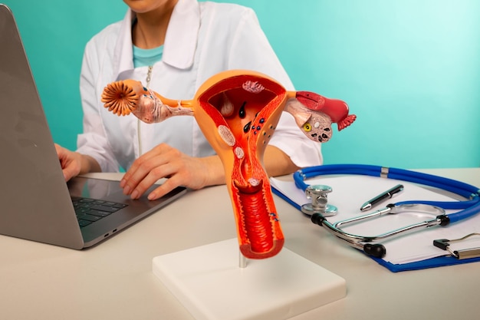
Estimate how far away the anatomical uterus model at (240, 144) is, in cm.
41.6
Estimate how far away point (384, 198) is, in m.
0.64
